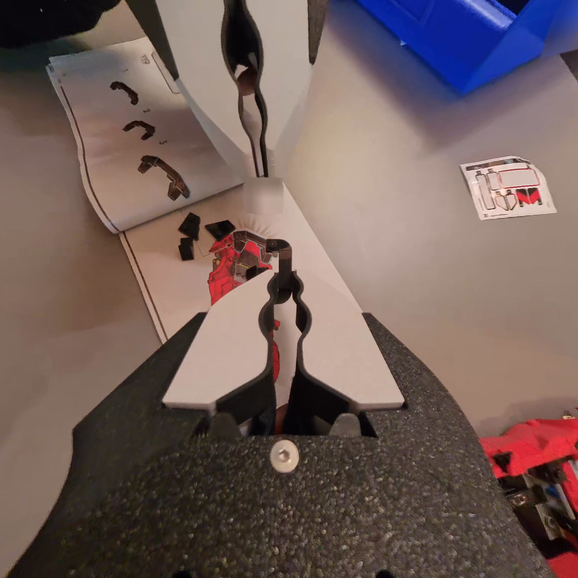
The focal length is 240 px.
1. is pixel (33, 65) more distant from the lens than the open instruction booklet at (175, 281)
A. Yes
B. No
A
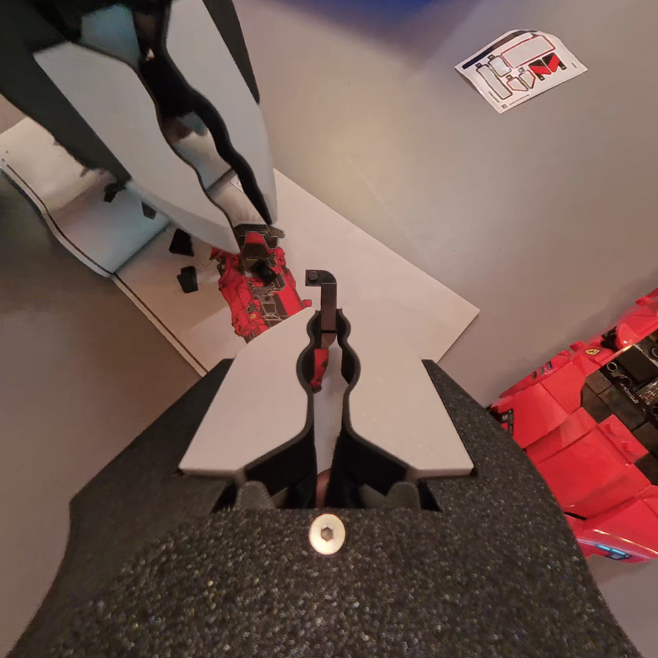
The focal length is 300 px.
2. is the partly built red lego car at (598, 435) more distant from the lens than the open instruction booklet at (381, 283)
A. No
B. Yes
A
